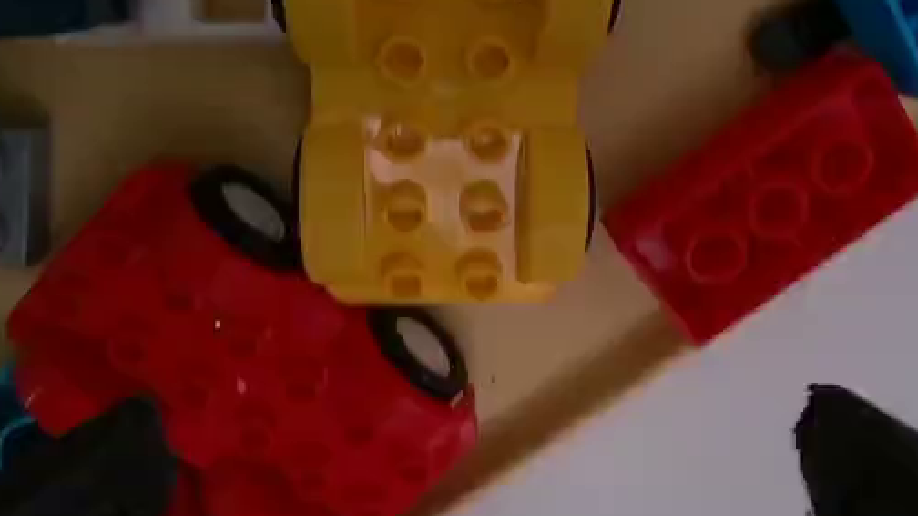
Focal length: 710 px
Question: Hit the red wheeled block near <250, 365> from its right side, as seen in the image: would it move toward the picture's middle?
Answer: No

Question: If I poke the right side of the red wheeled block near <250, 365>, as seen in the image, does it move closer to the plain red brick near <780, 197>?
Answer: No

